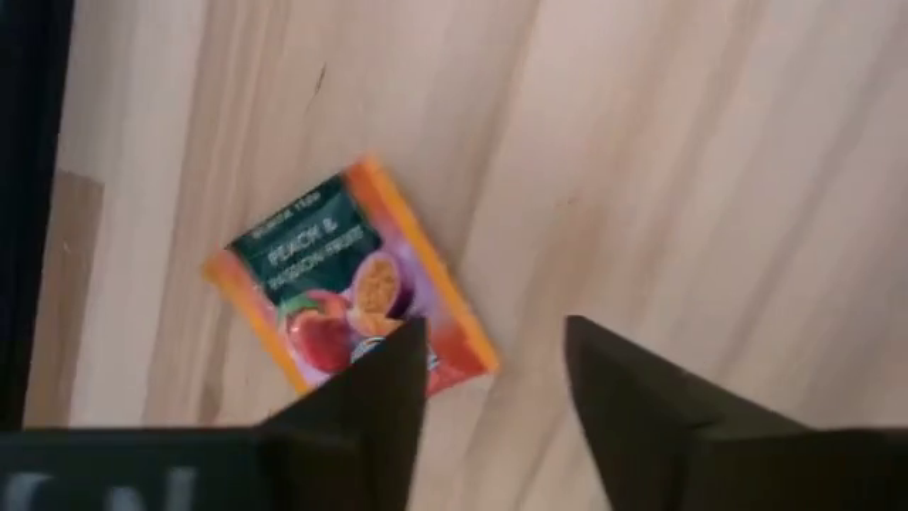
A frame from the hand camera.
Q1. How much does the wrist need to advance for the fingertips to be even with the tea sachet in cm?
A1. 3.1

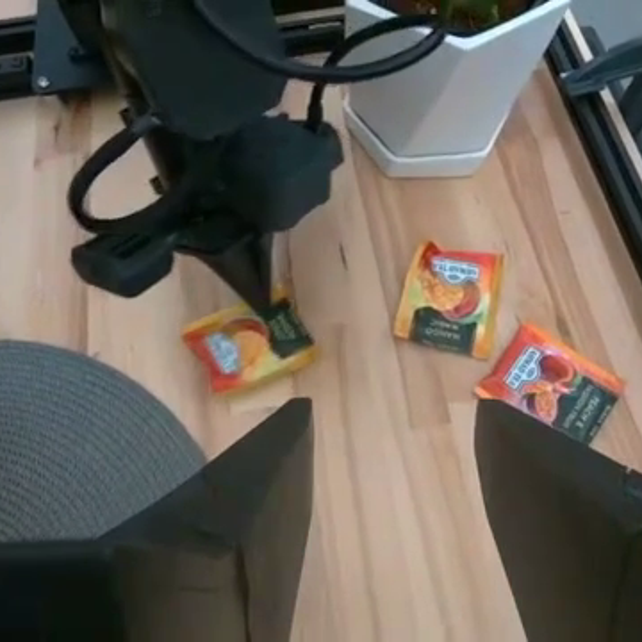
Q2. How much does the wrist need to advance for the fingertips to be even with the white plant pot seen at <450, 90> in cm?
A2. 28.4

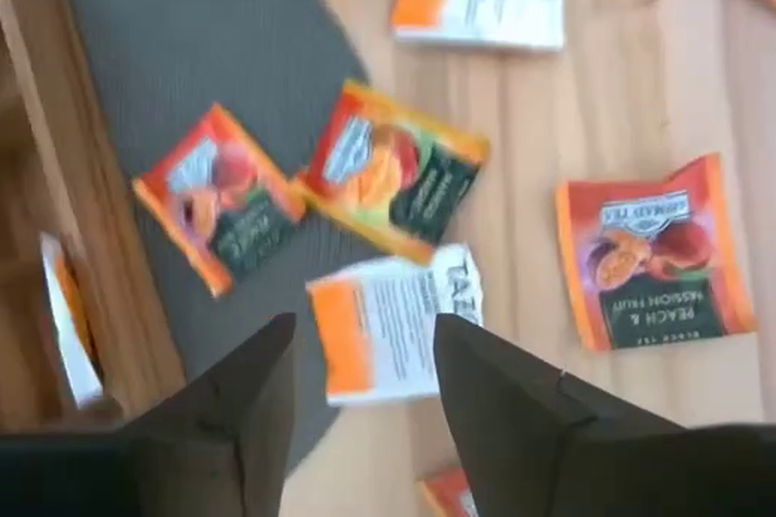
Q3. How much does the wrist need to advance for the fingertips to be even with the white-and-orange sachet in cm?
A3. 10.1

